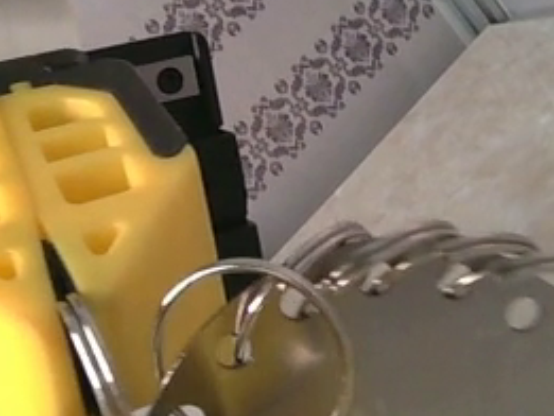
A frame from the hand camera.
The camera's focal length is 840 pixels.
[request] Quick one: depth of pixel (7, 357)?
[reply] I'd say 9.6 centimetres.
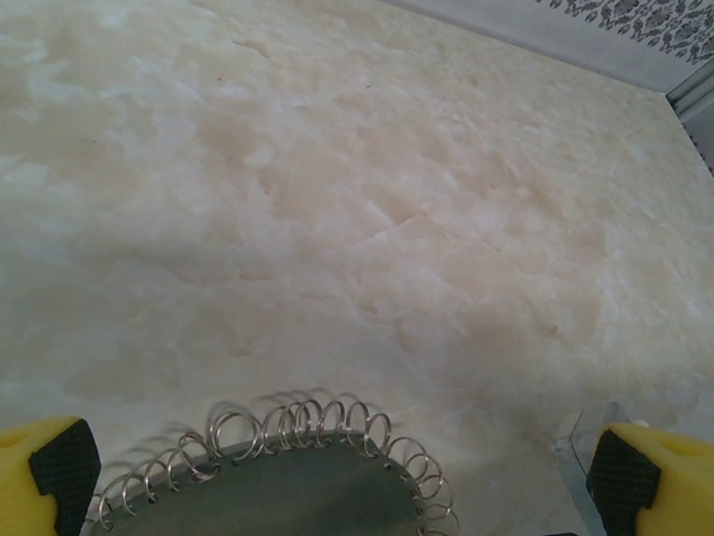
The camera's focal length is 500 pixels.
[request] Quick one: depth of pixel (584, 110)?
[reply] I'd say 57.2 centimetres.
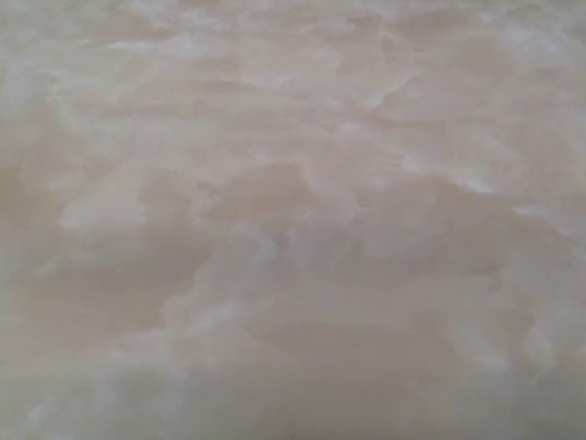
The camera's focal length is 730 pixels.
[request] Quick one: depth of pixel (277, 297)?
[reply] I'd say 21.6 centimetres.
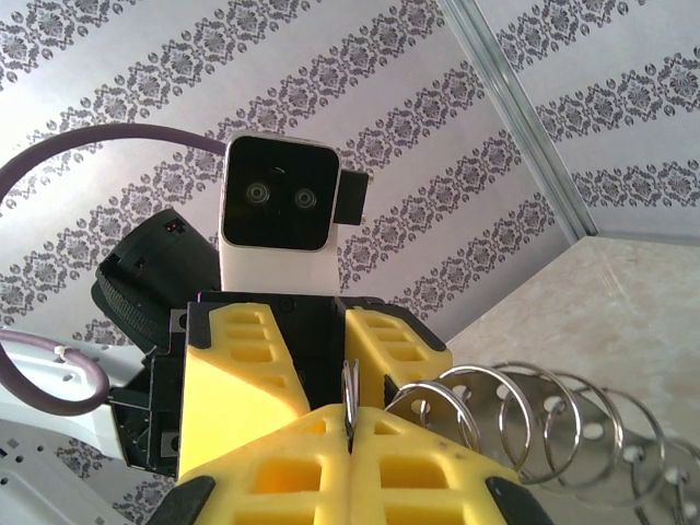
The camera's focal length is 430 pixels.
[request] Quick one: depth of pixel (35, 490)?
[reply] I'd say 37.8 centimetres.
